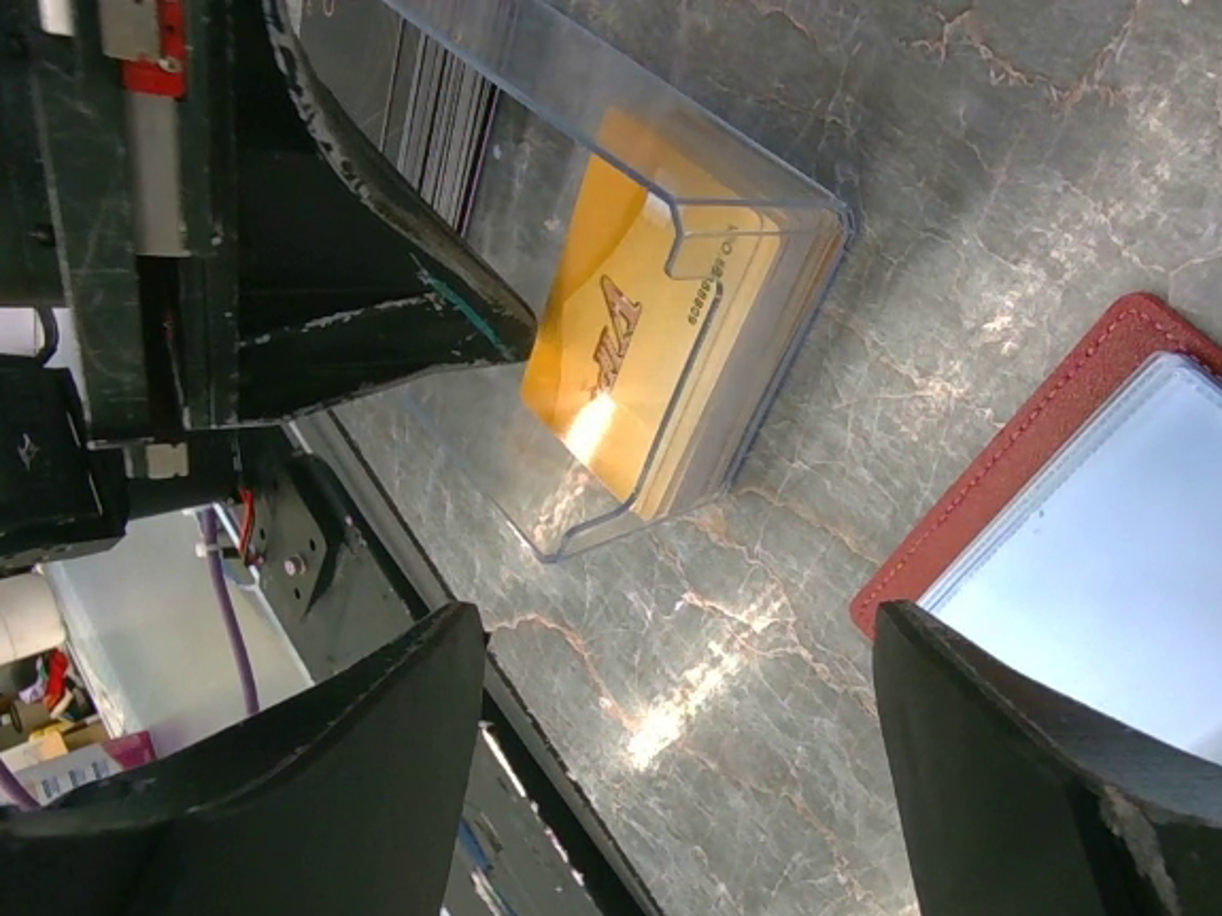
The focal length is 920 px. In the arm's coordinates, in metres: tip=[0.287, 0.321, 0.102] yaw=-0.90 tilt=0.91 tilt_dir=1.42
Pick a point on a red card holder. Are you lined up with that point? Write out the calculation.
Red card holder: pixel (1138, 330)
Where the gripper would land if lowered straight down: (936, 510)
Offset right in the picture ≈ 0.040 m
Offset up in the picture ≈ 0.044 m
Picture right, in the arm's axes = (cos(yaw), sin(yaw)) = (cos(-0.90), sin(-0.90)) = (0.622, -0.783)
Picture up, in the arm's axes = (-sin(yaw), cos(yaw)) = (0.783, 0.622)
Move = offset right × picture right + offset up × picture up = 0.040 × (0.622, -0.783) + 0.044 × (0.783, 0.622) = (0.059, -0.004) m
Goal = tip + move = (0.287, 0.321) + (0.059, -0.004) = (0.346, 0.317) m
Distance to move = √(0.059² + (-0.004)²) = 0.059 m
Lined up (within 0.02 m)? 0.059 ≥ 0.02, so no
